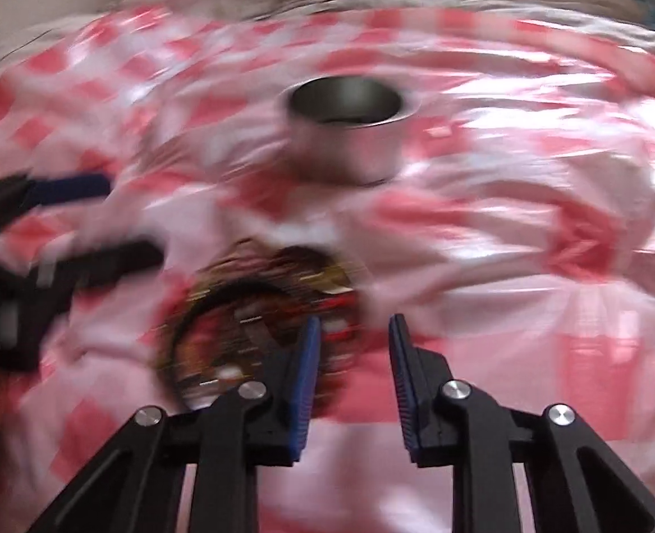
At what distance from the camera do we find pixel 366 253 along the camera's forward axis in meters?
0.190

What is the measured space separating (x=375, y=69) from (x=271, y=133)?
0.143m

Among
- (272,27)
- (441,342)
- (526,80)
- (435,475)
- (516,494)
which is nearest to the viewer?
(516,494)

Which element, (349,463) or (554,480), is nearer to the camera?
(554,480)

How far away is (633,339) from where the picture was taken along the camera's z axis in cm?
12.2

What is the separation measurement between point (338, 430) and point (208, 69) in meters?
0.432

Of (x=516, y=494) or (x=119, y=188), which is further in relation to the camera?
(x=119, y=188)

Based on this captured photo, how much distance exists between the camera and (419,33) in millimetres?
390

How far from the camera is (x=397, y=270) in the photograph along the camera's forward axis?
0.180 metres

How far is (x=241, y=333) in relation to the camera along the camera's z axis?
168mm

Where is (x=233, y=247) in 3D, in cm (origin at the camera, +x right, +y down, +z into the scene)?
(-5.9, -1.1, 21.1)

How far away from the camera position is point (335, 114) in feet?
0.891

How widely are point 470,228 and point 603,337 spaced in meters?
0.096

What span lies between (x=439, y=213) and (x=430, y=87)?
0.638ft

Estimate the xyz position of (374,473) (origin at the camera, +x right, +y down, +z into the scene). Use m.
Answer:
(0.016, 0.079, 0.114)

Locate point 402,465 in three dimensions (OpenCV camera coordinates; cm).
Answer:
(2.7, 7.6, 11.3)

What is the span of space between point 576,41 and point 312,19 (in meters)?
0.436

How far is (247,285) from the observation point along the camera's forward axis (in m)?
0.167

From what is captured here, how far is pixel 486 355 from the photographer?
0.466ft

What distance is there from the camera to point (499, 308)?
157 millimetres

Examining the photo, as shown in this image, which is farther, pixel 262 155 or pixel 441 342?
pixel 262 155

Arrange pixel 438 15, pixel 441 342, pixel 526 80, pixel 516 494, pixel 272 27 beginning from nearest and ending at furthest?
pixel 516 494 → pixel 441 342 → pixel 526 80 → pixel 438 15 → pixel 272 27

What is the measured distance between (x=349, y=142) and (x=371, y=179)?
35 millimetres
